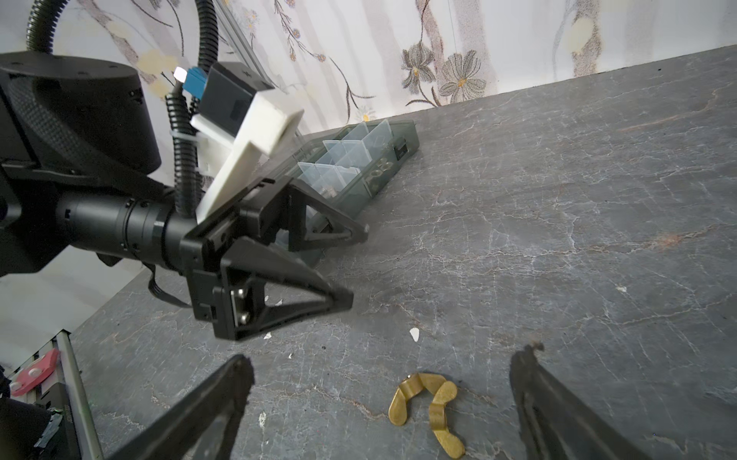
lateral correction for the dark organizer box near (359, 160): Left
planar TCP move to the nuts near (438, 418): Right: 42 mm and down: 103 mm
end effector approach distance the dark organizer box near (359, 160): 384 mm
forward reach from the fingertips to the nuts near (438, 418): 41 mm
